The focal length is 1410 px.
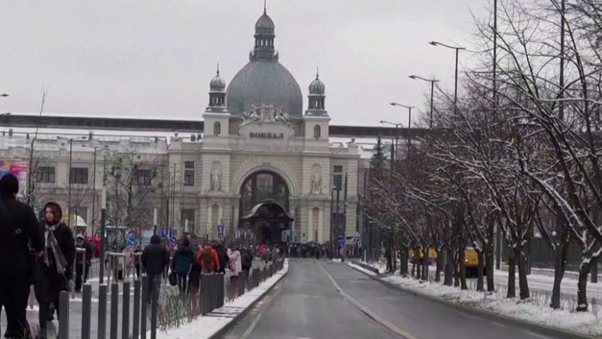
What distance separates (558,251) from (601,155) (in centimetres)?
763

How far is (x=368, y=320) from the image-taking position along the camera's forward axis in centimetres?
3079

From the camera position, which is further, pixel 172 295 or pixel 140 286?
pixel 172 295

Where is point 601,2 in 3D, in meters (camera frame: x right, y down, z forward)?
(4.56, -2.53, 21.34)

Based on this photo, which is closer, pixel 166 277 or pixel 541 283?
pixel 166 277

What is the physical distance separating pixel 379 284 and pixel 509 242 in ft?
83.7

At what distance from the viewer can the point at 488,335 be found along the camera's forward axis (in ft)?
86.6

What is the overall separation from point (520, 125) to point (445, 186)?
14.8 m

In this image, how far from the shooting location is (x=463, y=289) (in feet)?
156

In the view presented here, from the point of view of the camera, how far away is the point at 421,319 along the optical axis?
3220 centimetres

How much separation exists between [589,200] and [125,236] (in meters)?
37.8

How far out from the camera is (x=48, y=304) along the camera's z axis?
18.4 meters

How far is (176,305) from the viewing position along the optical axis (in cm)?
2344

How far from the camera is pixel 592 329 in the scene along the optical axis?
2587cm

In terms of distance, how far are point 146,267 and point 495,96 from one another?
378 inches

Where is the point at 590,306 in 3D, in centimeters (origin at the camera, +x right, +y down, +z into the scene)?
(739, 350, 3588)

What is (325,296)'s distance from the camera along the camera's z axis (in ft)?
153

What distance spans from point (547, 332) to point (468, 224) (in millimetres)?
20648

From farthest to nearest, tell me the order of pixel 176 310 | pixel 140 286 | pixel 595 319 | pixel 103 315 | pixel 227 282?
1. pixel 227 282
2. pixel 595 319
3. pixel 176 310
4. pixel 140 286
5. pixel 103 315

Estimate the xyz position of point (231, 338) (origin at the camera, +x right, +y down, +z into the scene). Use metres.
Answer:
(-1.14, 2.78, 23.22)

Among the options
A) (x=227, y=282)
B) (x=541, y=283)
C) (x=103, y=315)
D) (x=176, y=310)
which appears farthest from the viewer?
(x=541, y=283)

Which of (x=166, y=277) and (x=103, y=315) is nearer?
(x=103, y=315)

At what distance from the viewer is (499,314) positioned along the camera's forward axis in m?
33.5
